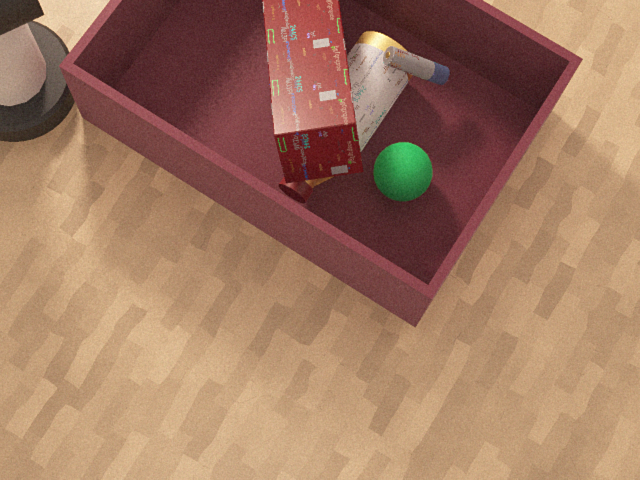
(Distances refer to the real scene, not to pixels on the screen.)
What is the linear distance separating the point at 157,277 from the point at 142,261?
21 mm

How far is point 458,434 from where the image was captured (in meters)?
1.030

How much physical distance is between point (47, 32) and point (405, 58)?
1.128ft

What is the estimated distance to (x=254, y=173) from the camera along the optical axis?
108.9cm

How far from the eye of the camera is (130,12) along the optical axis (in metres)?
1.039

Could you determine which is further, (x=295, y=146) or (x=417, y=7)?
(x=417, y=7)

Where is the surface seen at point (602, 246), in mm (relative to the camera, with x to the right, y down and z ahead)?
(270, 6, 1083)

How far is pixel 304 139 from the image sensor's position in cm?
95.6

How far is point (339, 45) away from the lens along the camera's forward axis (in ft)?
3.273

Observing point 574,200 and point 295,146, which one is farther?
point 574,200

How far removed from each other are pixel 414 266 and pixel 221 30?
1.000ft

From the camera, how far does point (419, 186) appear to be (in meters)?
1.046

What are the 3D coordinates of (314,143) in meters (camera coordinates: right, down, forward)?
(-0.005, -0.082, 0.962)

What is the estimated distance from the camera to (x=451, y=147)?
1.102 m

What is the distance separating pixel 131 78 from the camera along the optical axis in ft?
3.646

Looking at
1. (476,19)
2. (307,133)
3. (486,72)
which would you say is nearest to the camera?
(307,133)

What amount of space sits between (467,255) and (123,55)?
0.379 m
